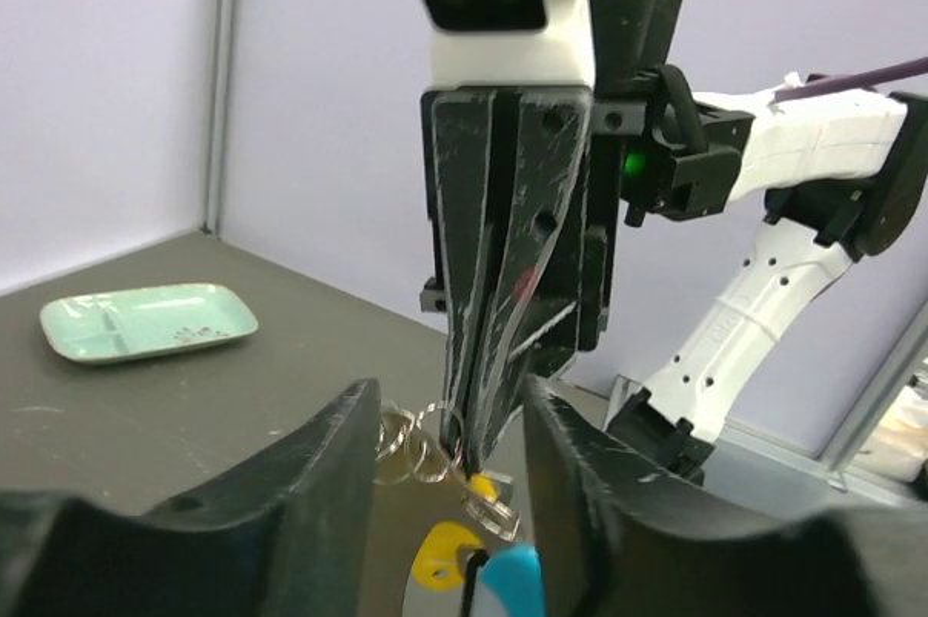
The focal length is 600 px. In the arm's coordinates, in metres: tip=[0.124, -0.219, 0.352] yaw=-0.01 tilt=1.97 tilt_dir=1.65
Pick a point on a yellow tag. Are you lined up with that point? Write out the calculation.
Yellow tag: at (434, 567)
Spot straight below the gripper: (409, 548)
Offset right in the image ≈ 0.008 m
Offset up in the image ≈ 0.002 m
Image right, in the arm's axes = (cos(yaw), sin(yaw)) = (cos(-0.01), sin(-0.01)) = (1.000, -0.010)
Image up, in the arm's axes = (-sin(yaw), cos(yaw)) = (0.010, 1.000)
Move = offset right × image right + offset up × image up = 0.008 × (1.000, -0.010) + 0.002 × (0.010, 1.000) = (0.008, 0.002) m
Goal = tip + move = (0.124, -0.219) + (0.008, 0.002) = (0.132, -0.217) m
Length of the move = √(0.008² + 0.002²) = 0.008 m
Lined up (within 0.02 m)? 0.008 < 0.02, so yes
